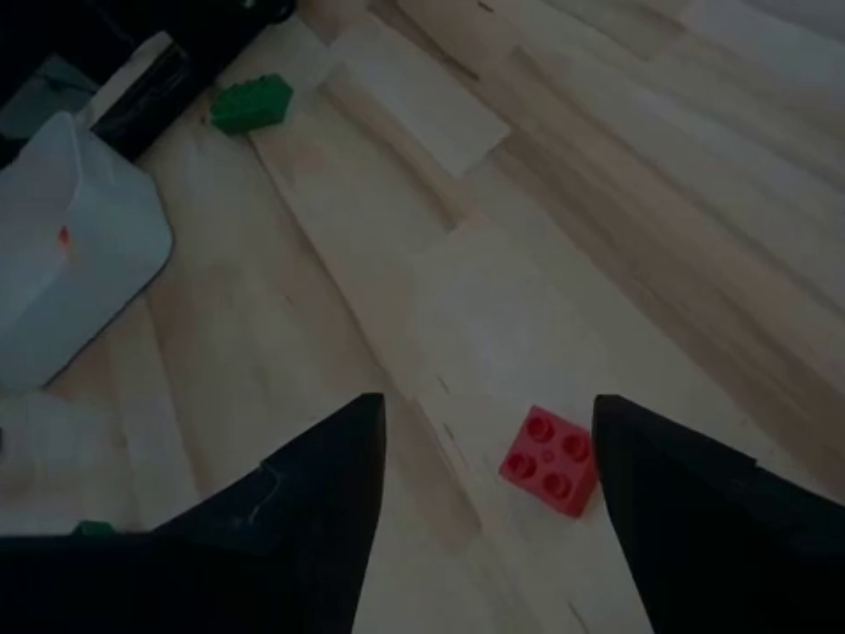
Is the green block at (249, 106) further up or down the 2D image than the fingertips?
In the 2D image, the green block at (249, 106) appears further up.

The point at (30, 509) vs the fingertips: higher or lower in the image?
The point at (30, 509) is lower in the image.

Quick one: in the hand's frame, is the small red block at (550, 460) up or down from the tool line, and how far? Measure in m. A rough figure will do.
The gripper's vertical error to the small red block at (550, 460), expressed in its own frame, is 0.07 meters down.

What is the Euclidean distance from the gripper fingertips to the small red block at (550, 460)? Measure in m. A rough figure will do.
About 0.12 meters from the small red block at (550, 460).

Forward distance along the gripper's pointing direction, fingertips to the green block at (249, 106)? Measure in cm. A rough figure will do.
That'd be 37 centimeters.

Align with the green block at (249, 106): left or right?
Easy: left.

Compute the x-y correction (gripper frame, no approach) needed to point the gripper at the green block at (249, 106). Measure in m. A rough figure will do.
The in-plane displacement from the gripper axis to the green block at (249, 106) amounts to 0.16 meters left and 0.06 meters up.

